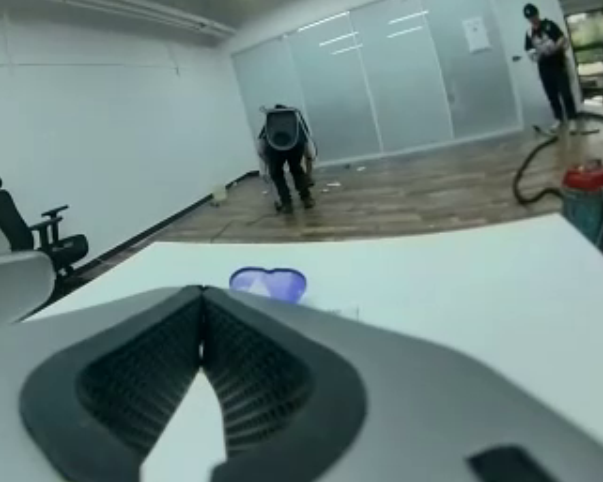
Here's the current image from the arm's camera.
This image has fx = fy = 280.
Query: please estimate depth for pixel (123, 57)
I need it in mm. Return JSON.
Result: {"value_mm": 2374}
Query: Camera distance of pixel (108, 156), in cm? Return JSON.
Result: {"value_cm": 236.0}
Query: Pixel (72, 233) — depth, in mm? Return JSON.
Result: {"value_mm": 2068}
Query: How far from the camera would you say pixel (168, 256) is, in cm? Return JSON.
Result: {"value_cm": 62.3}
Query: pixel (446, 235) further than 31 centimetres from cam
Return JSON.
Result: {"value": true}
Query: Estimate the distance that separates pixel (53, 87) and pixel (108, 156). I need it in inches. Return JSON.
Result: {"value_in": 36.5}
